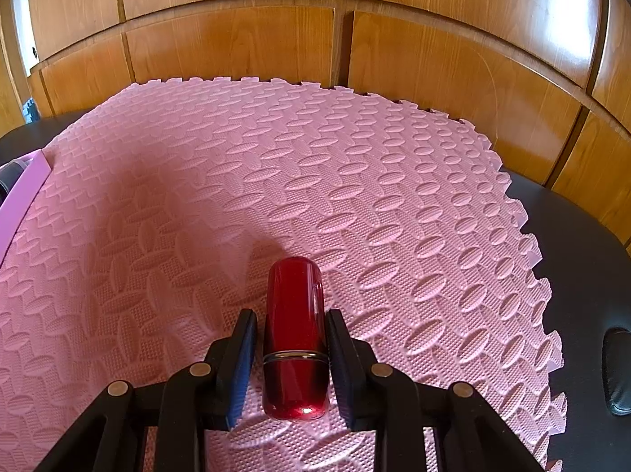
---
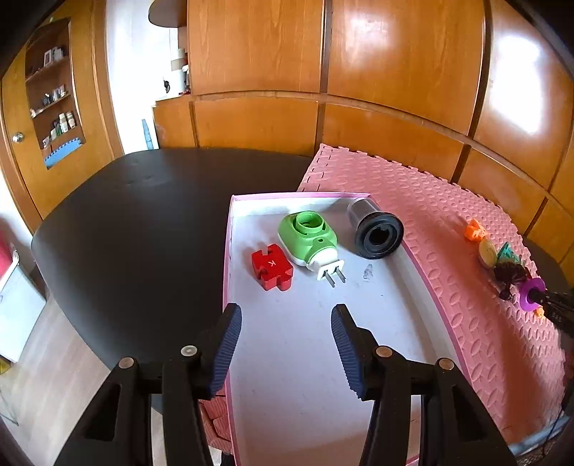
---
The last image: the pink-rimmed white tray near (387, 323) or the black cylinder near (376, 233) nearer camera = pink-rimmed white tray
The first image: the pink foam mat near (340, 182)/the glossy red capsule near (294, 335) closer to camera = glossy red capsule
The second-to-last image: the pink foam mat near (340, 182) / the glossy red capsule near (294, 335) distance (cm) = 13.1
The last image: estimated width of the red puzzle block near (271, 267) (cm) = 3.5
